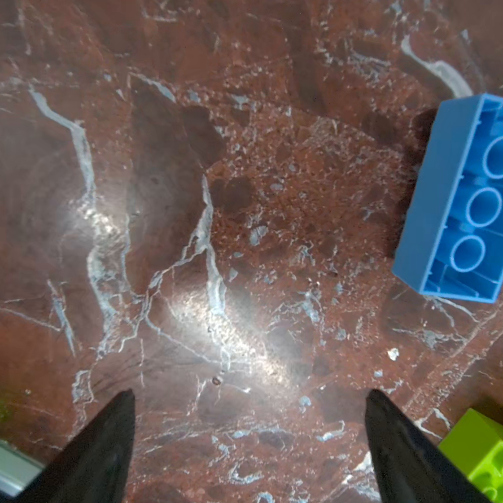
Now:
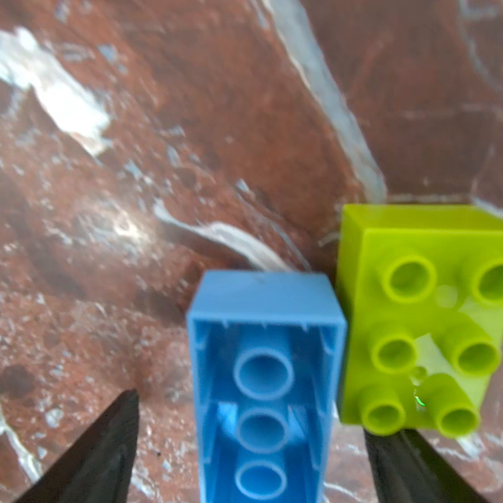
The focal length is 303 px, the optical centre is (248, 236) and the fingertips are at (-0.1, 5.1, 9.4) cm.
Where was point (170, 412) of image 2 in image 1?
[358, 232]
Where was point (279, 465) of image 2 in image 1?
[483, 240]
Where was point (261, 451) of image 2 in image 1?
[478, 225]
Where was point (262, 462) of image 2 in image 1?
[474, 236]
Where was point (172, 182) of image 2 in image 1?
[420, 22]
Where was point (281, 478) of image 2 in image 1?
[481, 251]
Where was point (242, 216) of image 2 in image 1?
[458, 58]
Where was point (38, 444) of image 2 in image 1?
[232, 265]
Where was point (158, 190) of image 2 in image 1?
[408, 27]
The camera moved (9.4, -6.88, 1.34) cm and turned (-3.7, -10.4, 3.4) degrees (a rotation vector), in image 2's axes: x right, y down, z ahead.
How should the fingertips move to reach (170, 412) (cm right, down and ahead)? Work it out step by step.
In image 1: (358, 232)
Lens distortion: small
With the camera's turn undone = (358, 232) rotated by (3.7, 10.4, -3.4) degrees = (425, 202)
Parallax in x = 425 - 170 = 255 px
Pixels from centre = 425 - 248 = 177 px
Depth = (focal length × move right - pixels from centre × move ahead) / parallax = (303 × 9.4 - 177 × 1.34) / 255 = (2848.2 - 237.18) / 255 = 2611.02 / 255 = 10.2 cm
Right of the camera ≈ -2.6 cm
Down from the camera ≈ 5.5 cm
Offset = (right, down, depth) - fingertips = (-2.6, 5.5, 10.2) - (-0.1, 5.1, 9.4) = (-2.5, 0.4, 0.8) cm
Between the fingers? maybe
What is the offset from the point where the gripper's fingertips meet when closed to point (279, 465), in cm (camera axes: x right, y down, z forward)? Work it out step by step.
In image 1: (483, 240)
Lens distortion: small
With the camera's turn undone = (483, 240) rotated by (3.7, 10.4, -3.4) degrees = (587, 201)
Parallax in x = 587 - 279 = 308 px
Pixels from centre = 587 - 248 = 339 px
Depth = (focal length × move right - pixels from centre × move ahead) / parallax = (303 × 9.4 - 339 × 1.34) / 308 = (2848.2 - 454.26) / 308 = 2393.94 / 308 = 7.8 cm
Right of the camera ≈ 0.8 cm
Down from the camera ≈ 5.5 cm
Offset = (right, down, depth) - fingertips = (0.8, 5.5, 7.8) - (-0.1, 5.1, 9.4) = (0.9, 0.4, -1.6) cm
Between the fingers? yes
